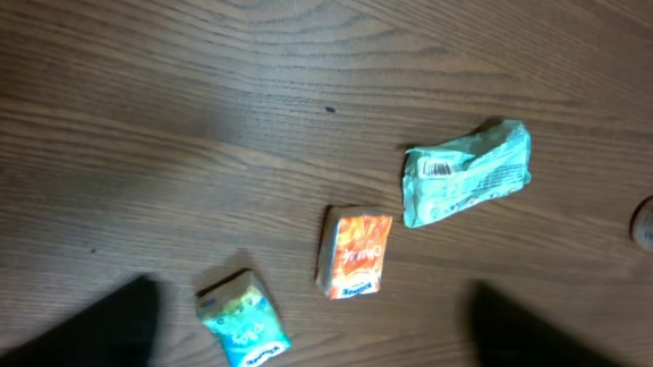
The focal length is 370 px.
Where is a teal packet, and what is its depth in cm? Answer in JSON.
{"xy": [464, 172], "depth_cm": 31.8}
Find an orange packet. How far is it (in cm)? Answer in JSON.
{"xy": [356, 224], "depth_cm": 30.0}
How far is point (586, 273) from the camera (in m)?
0.465
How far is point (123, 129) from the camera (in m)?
0.249
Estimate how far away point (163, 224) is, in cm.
27.4
